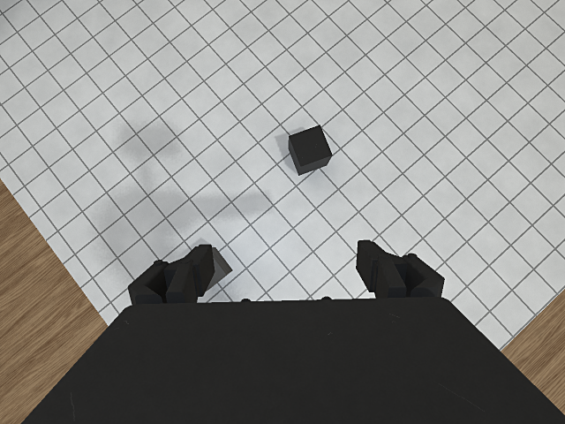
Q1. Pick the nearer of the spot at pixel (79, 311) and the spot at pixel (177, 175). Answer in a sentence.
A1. Of the spot at pixel (79, 311) and the spot at pixel (177, 175), the shallower in depth is the spot at pixel (177, 175).

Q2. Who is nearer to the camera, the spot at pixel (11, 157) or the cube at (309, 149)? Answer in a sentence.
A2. In the comparison between the spot at pixel (11, 157) and the cube at (309, 149), the closer to the camera is the cube at (309, 149).

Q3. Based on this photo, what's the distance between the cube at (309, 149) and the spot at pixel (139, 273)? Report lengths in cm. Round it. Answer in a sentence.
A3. A straight line from the cube at (309, 149) to the spot at pixel (139, 273) would be 28 cm long.

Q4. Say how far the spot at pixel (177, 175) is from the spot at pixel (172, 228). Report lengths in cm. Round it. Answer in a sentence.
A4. Taking depth into account, the spot at pixel (177, 175) and the spot at pixel (172, 228) are 8 cm apart.

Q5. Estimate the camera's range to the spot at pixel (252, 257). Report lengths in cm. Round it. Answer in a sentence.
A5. The spot at pixel (252, 257) is at a depth of 34 cm.

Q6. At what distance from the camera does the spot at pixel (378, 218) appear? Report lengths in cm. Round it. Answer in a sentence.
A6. The range from the camera to the spot at pixel (378, 218) is 34 cm.

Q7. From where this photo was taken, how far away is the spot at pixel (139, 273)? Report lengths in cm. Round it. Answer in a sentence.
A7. Relative to the camera, the spot at pixel (139, 273) sits at a depth of 34 cm.

